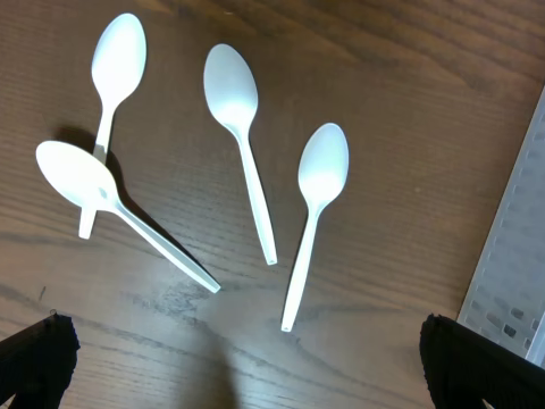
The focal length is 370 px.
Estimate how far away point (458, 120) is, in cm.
27.7
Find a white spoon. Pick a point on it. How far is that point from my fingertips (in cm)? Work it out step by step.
Where the fingertips would meet: at (240, 336), depth ≈ 9.5 cm
White spoon: at (231, 89), depth ≈ 26.6 cm
Forward = object depth - fingertip depth = 26.6 - 9.5 = 17.1 cm
Right of the fingertips ≈ -0.9 cm
Down from the fingertips ≈ -11.8 cm
Straight-line distance = √(forward² + right² + down²) = √(17.1² + (-0.9)² + (-11.8)²) = 20.8 cm
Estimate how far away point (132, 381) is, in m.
0.31
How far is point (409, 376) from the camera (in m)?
0.31
